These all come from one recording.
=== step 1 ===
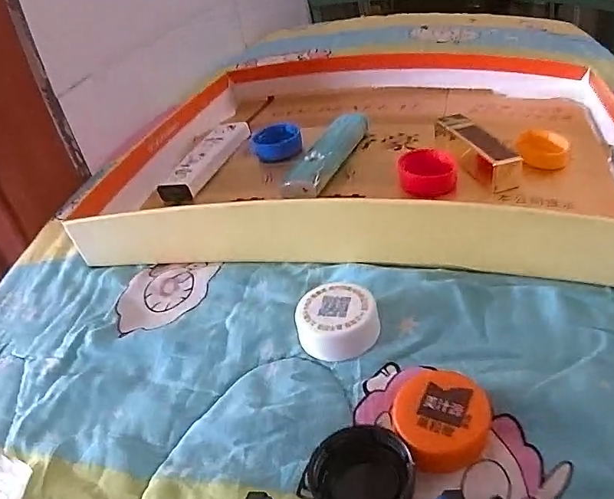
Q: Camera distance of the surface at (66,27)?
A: It's roughly 0.346 meters from the lens.
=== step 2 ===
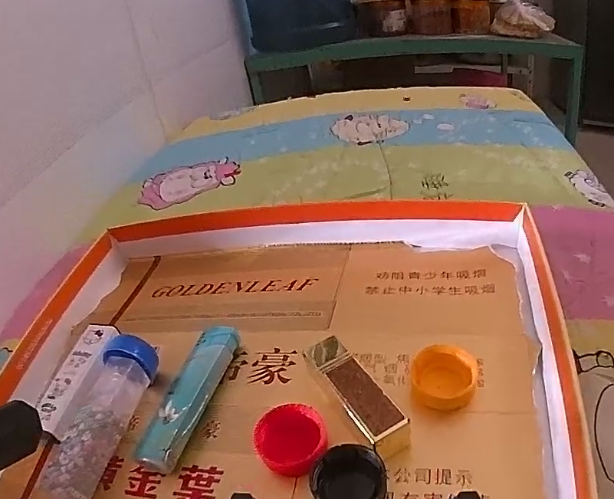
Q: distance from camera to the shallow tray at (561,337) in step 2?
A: It's 0.177 meters away.
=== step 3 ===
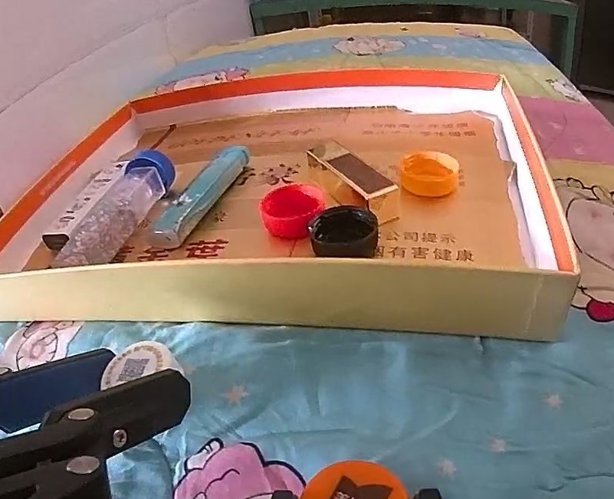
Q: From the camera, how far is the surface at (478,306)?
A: The depth is 0.153 meters.
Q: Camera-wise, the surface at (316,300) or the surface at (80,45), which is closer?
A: Should be the surface at (316,300).
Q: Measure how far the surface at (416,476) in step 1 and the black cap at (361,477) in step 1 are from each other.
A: About 0.016 meters.
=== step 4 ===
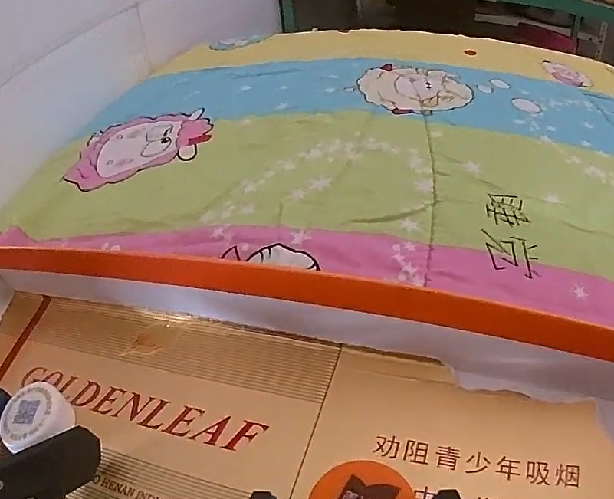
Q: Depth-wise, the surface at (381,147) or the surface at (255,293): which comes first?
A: The surface at (255,293) is nearer.
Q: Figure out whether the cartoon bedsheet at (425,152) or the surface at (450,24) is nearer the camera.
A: Going with the cartoon bedsheet at (425,152).
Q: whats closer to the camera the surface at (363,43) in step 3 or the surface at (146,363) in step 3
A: It's the surface at (146,363) in step 3.
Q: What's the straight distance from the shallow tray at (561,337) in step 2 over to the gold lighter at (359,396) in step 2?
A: Roughly 0.092 meters in a straight line.
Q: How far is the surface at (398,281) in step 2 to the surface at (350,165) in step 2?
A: 0.189 meters or so.
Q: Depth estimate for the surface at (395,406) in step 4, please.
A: Roughly 0.140 meters from the viewpoint.
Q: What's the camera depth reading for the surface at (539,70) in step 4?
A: 0.382 meters from the camera.
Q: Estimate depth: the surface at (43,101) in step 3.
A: The surface at (43,101) in step 3 sits about 0.413 meters away.
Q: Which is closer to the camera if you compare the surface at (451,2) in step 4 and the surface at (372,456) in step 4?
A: I'd say the surface at (372,456) in step 4.
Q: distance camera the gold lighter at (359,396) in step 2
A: 0.185 meters, roughly.
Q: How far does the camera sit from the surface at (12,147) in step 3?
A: About 0.372 meters.
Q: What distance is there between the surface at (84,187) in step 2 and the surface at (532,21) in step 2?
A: 1.045 meters or so.
